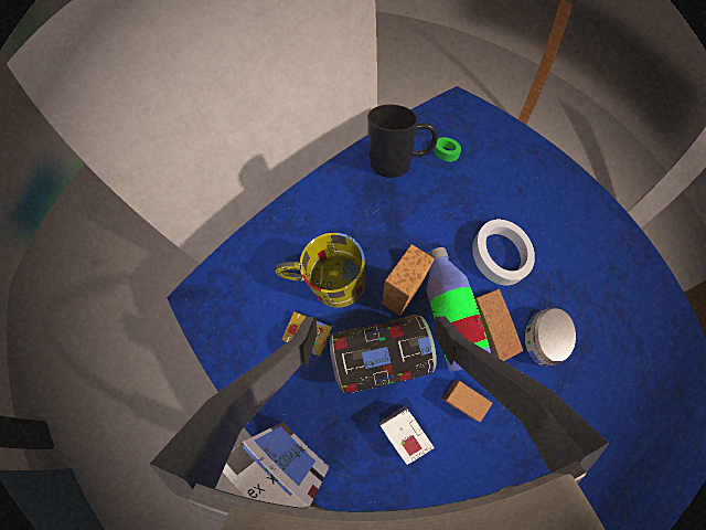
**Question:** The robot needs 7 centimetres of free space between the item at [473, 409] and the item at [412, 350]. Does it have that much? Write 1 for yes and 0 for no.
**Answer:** 0

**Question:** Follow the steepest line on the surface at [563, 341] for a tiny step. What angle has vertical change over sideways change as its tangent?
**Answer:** approximately 0°

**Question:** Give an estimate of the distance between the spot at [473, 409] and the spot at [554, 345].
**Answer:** approximately 15 centimetres

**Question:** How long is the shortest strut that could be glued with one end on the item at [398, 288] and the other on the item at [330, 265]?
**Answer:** approximately 3 centimetres

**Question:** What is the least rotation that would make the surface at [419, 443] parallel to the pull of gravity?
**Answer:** approximately 90°

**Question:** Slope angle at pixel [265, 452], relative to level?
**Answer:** approximately 90°

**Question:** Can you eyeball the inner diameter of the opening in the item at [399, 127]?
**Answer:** approximately 7 centimetres

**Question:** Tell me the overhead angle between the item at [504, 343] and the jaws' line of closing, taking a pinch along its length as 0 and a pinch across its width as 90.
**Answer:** approximately 74°

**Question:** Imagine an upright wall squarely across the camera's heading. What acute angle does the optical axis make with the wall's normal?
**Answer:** approximately 66°

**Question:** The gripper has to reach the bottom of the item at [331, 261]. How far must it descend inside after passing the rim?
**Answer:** approximately 7 centimetres

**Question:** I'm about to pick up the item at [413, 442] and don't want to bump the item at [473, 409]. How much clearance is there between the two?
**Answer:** approximately 4 centimetres

